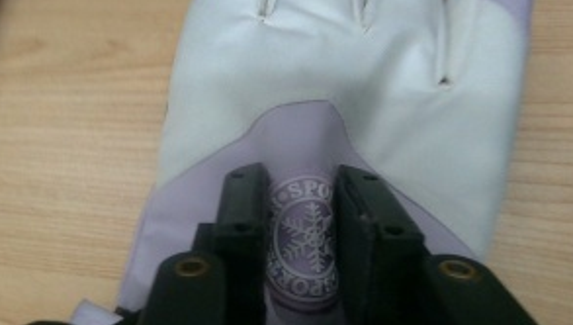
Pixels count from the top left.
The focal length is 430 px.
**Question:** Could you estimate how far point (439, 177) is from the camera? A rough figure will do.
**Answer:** 10 centimeters

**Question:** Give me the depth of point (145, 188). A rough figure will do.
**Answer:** 15 centimeters

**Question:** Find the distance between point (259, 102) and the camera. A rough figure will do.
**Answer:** 11 centimeters

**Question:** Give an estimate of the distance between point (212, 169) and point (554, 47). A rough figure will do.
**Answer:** 14 centimeters

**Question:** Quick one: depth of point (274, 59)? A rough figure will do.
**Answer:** 11 centimeters

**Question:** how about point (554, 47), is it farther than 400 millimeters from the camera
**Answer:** No

